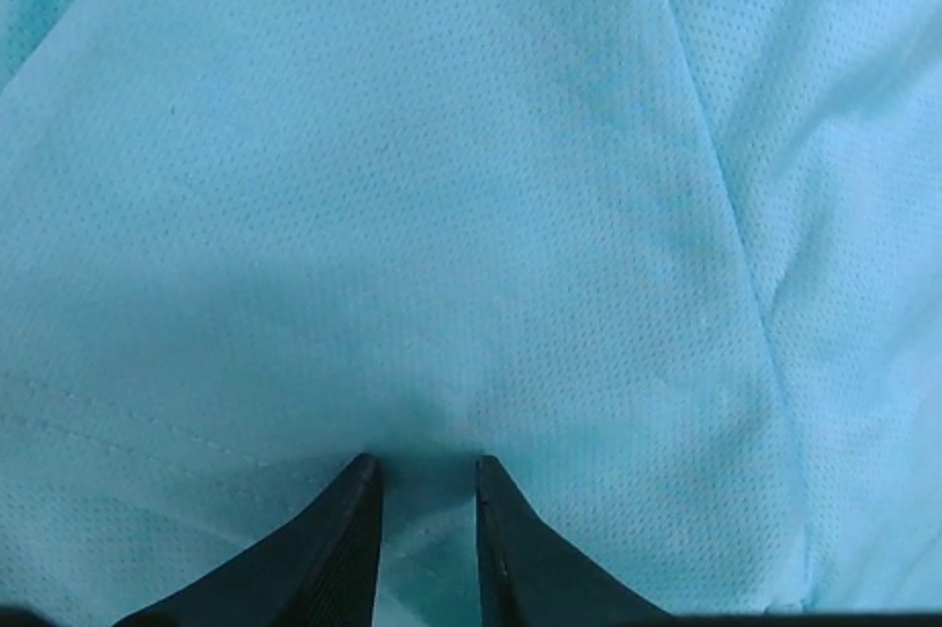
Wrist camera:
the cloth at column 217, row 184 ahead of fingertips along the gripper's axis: 2 centimetres
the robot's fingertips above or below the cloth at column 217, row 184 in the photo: below
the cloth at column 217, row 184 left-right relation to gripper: left
